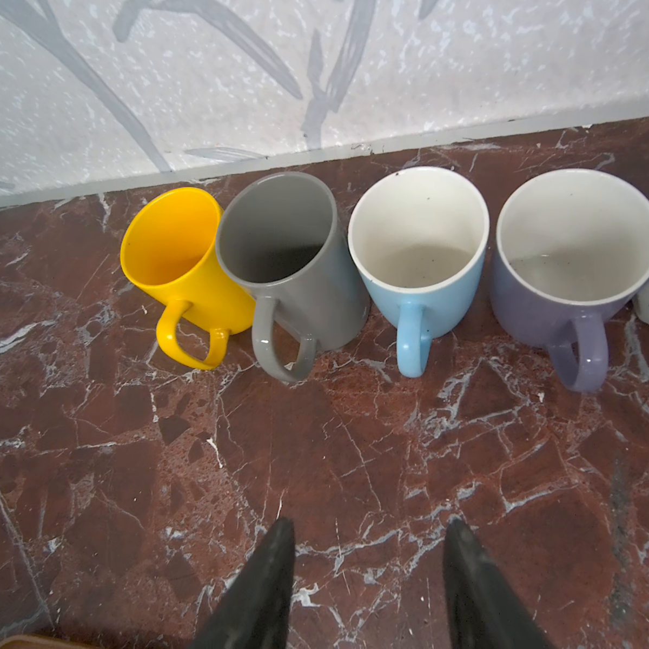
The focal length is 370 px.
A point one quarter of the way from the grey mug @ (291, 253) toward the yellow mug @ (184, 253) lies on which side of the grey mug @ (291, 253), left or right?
Left.
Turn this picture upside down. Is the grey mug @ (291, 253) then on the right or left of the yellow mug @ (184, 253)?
Left.
